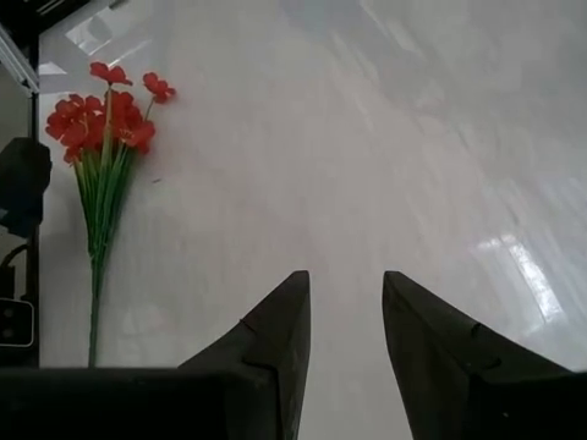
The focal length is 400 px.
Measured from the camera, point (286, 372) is 66 millimeters away.
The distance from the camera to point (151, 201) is 378 millimeters.
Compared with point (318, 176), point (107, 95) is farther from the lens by 78 millimeters.
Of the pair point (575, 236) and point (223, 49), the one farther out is point (223, 49).
